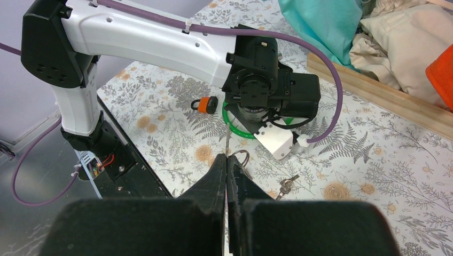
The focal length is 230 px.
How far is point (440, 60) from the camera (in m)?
0.302
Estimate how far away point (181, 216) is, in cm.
3.2
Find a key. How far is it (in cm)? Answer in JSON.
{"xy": [287, 183], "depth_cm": 45.6}
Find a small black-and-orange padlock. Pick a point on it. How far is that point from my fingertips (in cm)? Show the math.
Where the fingertips would meet: pixel (227, 159), depth ≈ 14.9 cm
Small black-and-orange padlock: pixel (208, 102), depth ≈ 57.9 cm
Ahead = object depth - fingertip depth = 57.9 - 14.9 = 43.0 cm
Right of the fingertips ≈ -4.9 cm
Down from the fingertips ≈ -8.8 cm
Distance = sqrt(ahead^2 + right^2 + down^2) = sqrt(43.0^2 + (-4.9)^2 + (-8.8)^2) = 44.2 cm
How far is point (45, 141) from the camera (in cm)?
69.9
